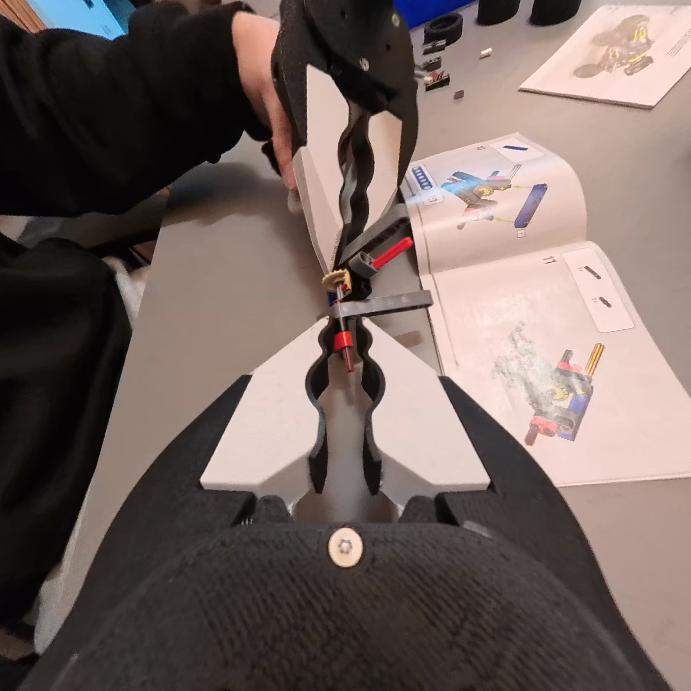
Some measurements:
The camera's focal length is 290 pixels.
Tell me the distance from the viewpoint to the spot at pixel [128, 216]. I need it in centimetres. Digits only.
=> 38.5
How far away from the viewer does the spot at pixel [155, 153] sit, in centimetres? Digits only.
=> 26.4
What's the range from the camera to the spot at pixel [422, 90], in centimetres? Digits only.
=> 30.9
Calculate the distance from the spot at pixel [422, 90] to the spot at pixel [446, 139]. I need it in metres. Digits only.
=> 0.095
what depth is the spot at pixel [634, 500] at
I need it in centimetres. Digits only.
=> 12.5
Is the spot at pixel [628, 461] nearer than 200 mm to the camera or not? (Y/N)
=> Y
